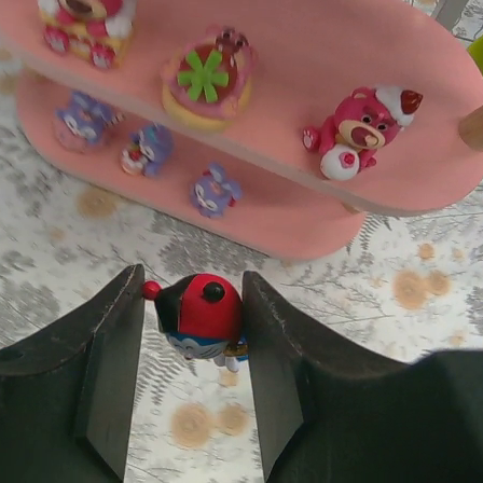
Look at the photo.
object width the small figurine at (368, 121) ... 0.034 m
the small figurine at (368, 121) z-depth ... 0.234 m
